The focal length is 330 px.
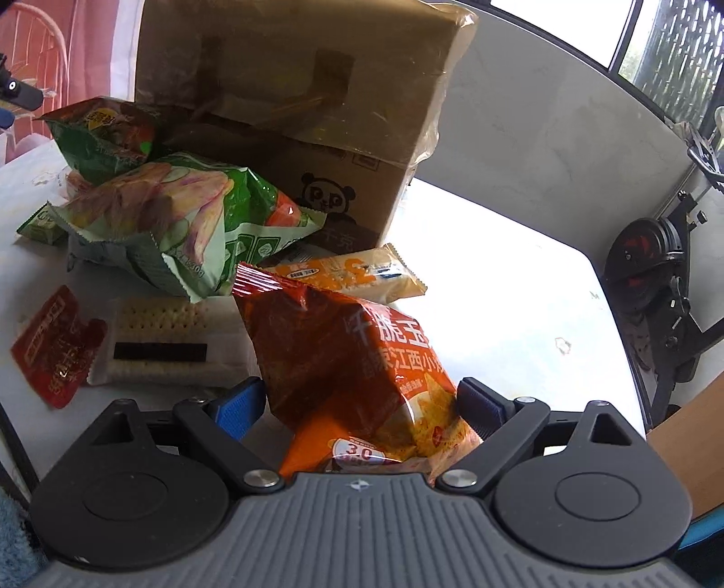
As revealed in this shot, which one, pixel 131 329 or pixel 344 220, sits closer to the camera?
pixel 131 329

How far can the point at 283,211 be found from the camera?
0.232 meters

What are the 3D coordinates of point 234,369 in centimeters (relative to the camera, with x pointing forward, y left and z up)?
(16.1, 6.4, -3.6)

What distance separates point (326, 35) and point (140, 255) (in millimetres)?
182

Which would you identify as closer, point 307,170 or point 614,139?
point 307,170

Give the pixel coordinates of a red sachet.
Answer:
(54, 348)

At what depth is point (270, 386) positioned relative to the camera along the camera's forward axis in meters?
0.126

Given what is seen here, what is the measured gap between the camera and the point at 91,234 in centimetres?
15.0

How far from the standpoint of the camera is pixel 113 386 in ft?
0.510

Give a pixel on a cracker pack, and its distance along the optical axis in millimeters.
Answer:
[167,344], 160 millimeters

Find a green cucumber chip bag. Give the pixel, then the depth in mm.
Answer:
(180, 217), 144 mm

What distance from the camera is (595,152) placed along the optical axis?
3.963 ft

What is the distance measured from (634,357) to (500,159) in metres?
1.122

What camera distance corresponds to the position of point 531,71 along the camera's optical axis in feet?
3.511

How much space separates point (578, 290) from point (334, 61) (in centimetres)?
39.2

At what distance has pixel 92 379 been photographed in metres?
0.147

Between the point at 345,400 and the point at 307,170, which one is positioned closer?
the point at 345,400

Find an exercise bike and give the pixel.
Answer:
(661, 271)

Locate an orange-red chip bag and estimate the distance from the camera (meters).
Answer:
(354, 357), 0.119 meters

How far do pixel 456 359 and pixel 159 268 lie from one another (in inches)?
8.13

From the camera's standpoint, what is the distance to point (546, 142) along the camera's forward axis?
1.267 metres

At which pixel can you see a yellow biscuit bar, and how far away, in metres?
(357, 274), 0.236 metres

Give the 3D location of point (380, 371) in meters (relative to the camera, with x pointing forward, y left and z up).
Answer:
(0.113, -0.007, -0.025)
